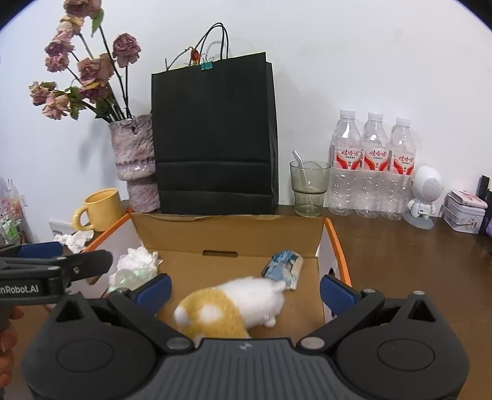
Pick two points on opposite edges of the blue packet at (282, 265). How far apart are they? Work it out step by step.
True span ≈ 4.6 cm
Endpoints: (270, 259), (299, 275)
Span in pixels = √((299 − 270)² + (275 − 259)²) = 33 px
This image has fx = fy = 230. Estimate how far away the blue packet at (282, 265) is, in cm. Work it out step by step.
Distance = focal length × true span / span in pixels = 230 × 4.6 / 33 = 32.1 cm
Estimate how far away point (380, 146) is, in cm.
38.7
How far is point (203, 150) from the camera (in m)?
0.425
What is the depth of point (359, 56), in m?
0.345
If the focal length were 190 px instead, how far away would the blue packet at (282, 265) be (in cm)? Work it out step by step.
Distance = focal length × true span / span in pixels = 190 × 4.6 / 33 = 26.5 cm
